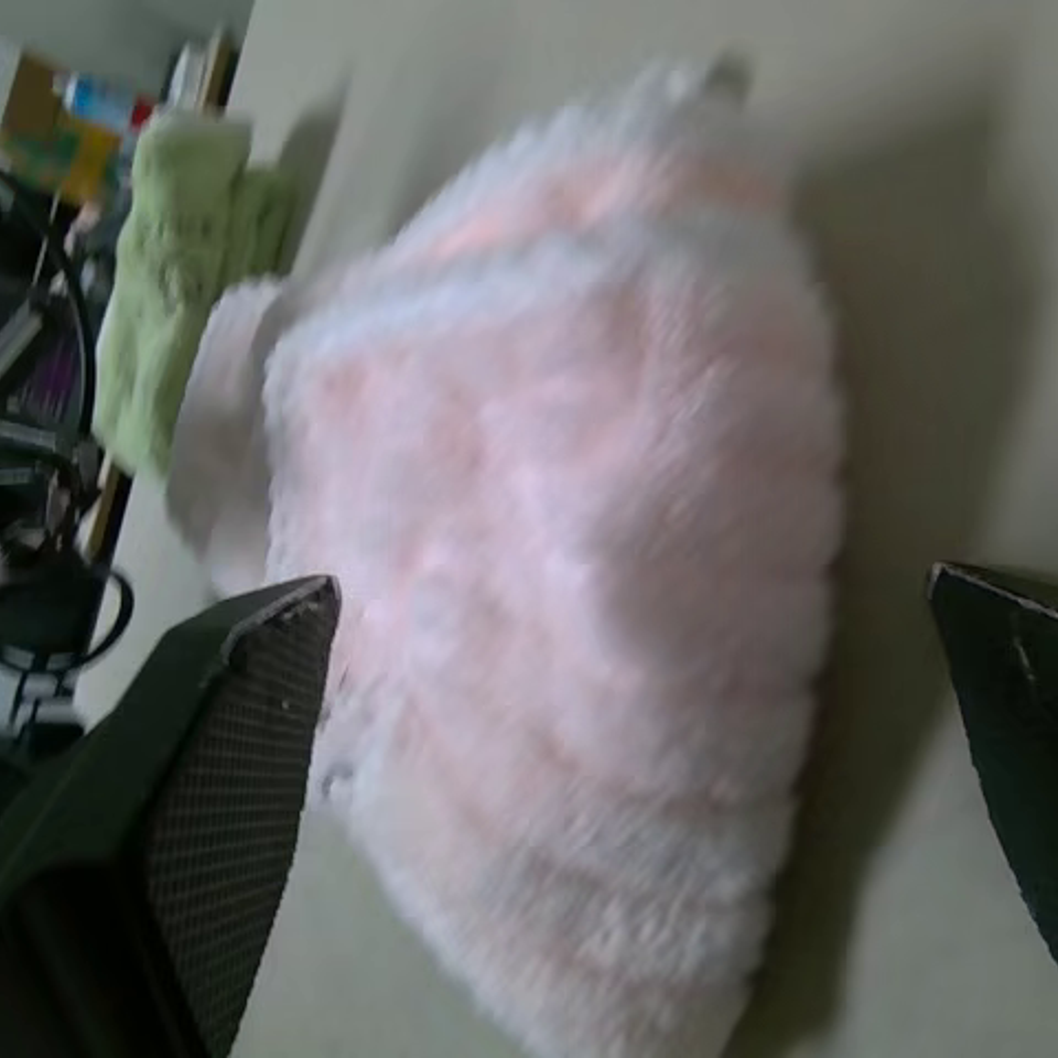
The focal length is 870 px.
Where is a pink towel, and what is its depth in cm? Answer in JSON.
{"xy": [523, 644], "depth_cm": 10.6}
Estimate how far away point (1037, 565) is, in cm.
9.2
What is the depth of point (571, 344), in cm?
9.8
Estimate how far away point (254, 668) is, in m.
0.077
